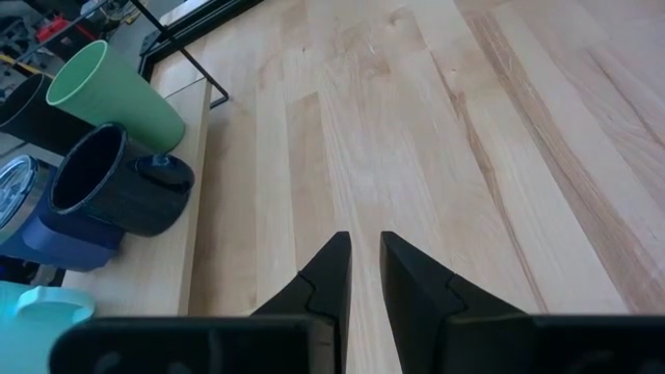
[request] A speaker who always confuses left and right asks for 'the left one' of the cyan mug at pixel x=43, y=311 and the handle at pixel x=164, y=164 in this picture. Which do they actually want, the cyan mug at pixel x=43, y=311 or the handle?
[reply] the handle
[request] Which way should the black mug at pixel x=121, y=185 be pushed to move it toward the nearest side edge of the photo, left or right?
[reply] left
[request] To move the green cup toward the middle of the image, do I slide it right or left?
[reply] right
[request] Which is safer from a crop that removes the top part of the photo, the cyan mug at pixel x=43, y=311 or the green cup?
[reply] the cyan mug
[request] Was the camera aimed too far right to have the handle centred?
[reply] yes
